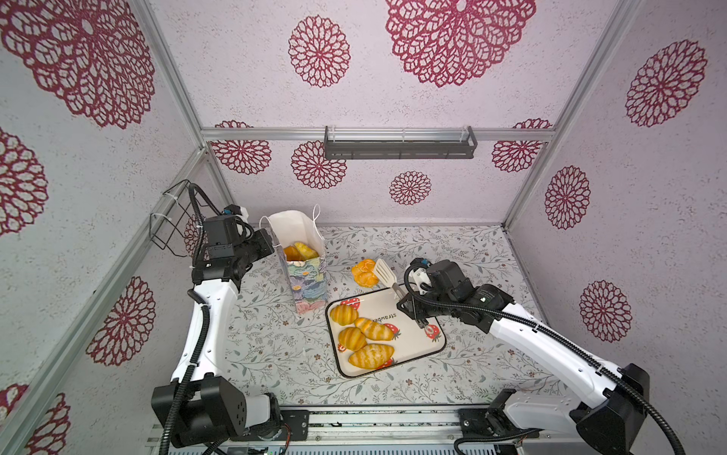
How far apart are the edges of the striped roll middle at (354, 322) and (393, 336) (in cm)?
13.6
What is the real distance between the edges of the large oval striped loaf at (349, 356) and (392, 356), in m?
0.130
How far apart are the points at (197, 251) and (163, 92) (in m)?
0.556
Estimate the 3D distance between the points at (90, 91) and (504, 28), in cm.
98.3
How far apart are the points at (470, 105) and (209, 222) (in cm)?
83.4
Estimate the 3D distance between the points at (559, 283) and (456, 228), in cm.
43.4
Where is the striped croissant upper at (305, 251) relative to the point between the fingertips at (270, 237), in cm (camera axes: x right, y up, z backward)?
6.7, -3.9, -15.9
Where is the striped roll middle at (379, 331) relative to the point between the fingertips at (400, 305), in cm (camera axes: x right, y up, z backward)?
-5.1, -10.8, -12.9
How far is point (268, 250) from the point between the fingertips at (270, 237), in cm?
10.9
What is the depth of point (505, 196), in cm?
117.8
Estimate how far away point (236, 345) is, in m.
0.904
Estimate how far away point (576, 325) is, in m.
0.896
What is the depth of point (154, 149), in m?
0.765
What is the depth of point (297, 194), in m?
1.157
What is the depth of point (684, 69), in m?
0.594
